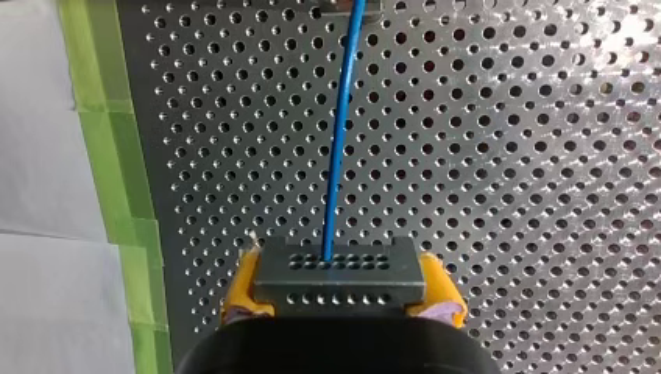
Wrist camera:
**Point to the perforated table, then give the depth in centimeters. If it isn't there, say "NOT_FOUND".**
(x=505, y=156), 35.0 cm

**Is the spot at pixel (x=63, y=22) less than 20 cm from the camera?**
No

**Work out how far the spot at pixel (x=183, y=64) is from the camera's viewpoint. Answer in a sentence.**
The spot at pixel (x=183, y=64) appears at a camera distance of 36.5 cm.

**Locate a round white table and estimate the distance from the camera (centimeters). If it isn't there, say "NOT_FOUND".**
NOT_FOUND

